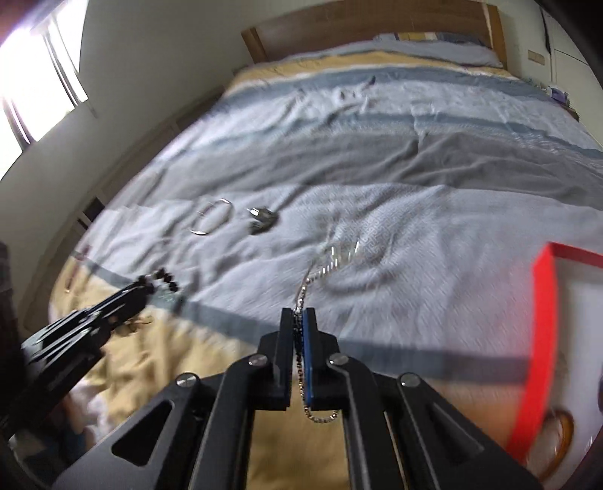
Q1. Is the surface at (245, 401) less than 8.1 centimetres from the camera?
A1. yes

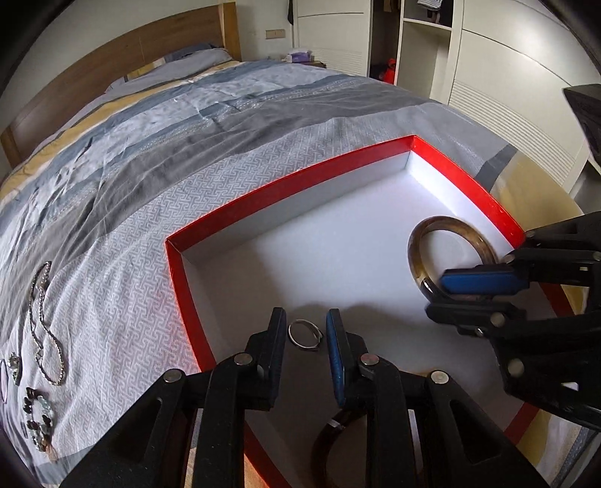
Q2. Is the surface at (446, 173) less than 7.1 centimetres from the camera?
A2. no

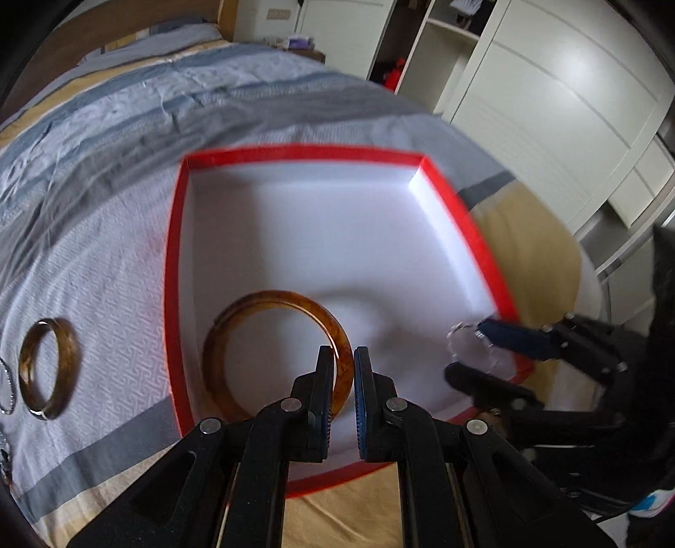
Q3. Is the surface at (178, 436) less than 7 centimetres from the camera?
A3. no

